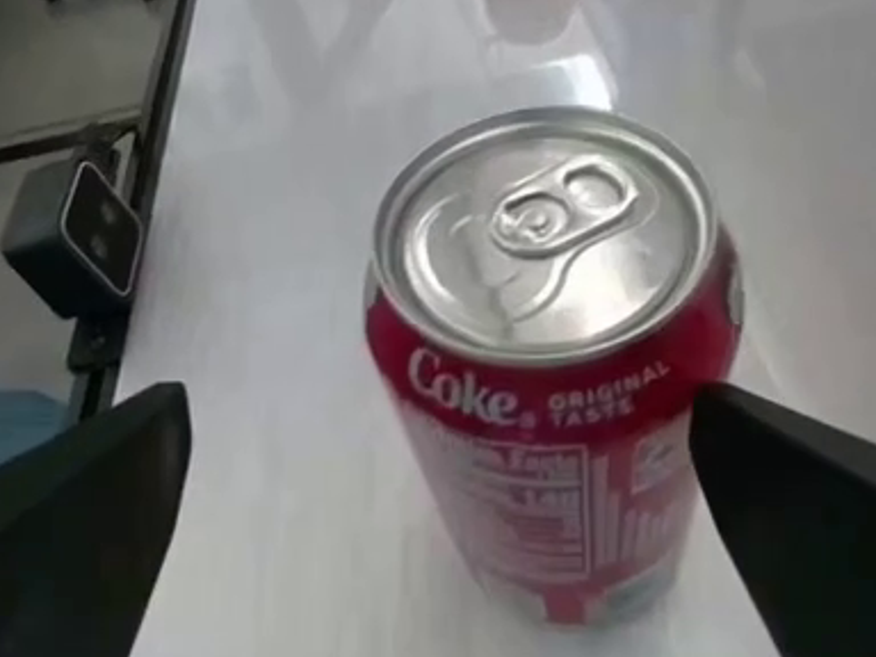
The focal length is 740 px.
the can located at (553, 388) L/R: right
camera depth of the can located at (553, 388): 0.108 metres
